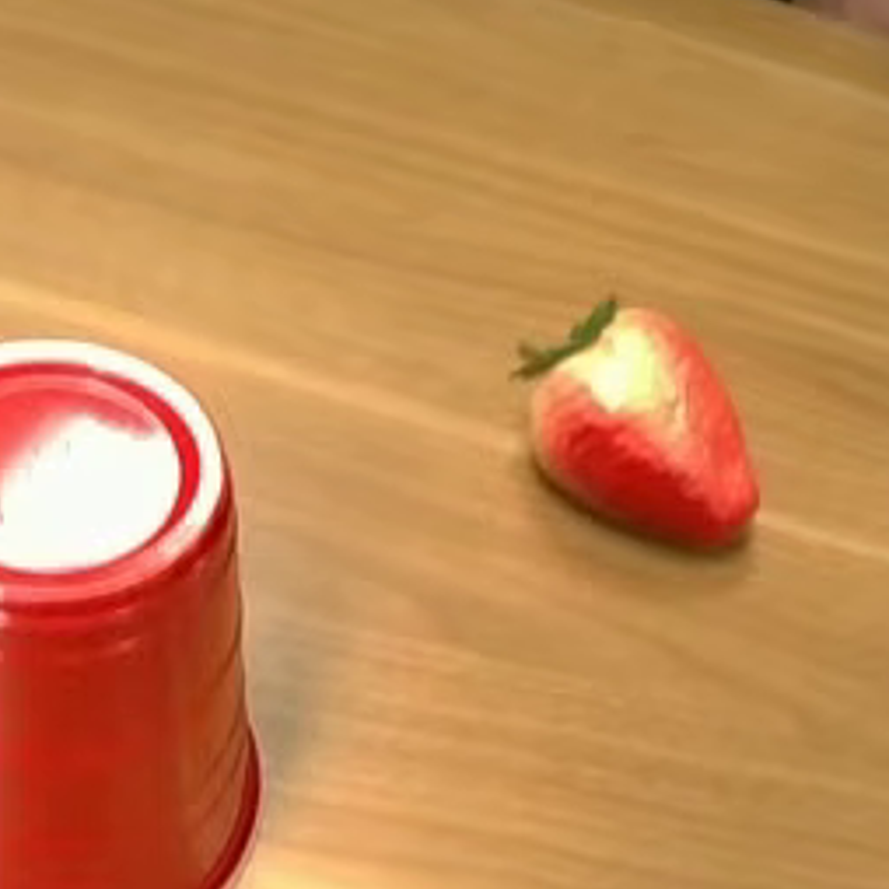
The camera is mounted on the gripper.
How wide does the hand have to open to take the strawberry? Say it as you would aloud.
fifty-seven millimetres
